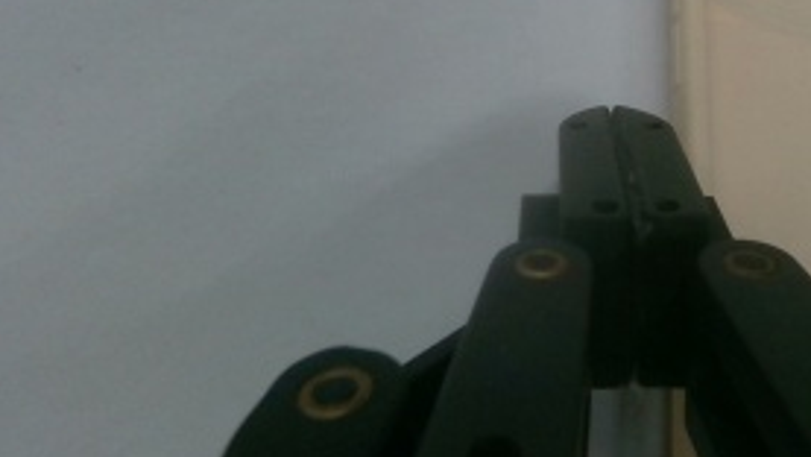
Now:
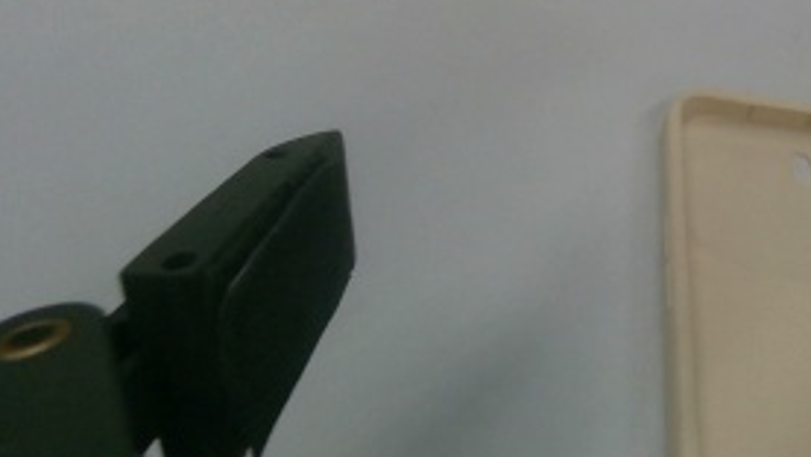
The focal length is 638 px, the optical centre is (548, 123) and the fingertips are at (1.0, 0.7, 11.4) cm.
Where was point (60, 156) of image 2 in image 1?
out of view
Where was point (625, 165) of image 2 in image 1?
out of view
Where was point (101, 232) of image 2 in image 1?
out of view
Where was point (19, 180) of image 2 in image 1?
out of view
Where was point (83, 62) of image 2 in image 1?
out of view
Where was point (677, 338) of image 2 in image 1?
[689, 120]
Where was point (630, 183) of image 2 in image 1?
out of view
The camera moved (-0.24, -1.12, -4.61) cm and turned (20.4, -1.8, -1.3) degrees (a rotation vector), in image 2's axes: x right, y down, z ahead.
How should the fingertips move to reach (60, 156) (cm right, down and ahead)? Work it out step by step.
In image 1: out of view, so can't triangulate
Depth by eye ≈ 17.3 cm
Right of the camera ≈ -13.4 cm
Down from the camera ≈ 0.9 cm
Offset = (right, down, depth) - fingertips = (-13.4, 0.9, 17.3) - (1.0, 0.7, 11.4) = (-14.4, 0.2, 5.9) cm
Between the fingers? no
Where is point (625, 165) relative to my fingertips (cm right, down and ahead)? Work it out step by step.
In image 1: out of view, so can't triangulate
Depth by eye ≈ 19.6 cm
Right of the camera = (x - centre x) · depth / focal length = (625 - 548) · 19.6 / 638 = 2.4 cm
Down from the camera = (y - centre y) · depth / focal length = (165 - 123) · 19.6 / 638 = 1.3 cm
Offset = (right, down, depth) - fingertips = (2.4, 1.3, 19.6) - (1.0, 0.7, 11.4) = (1.4, 0.6, 8.2) cm
Between the fingers? no
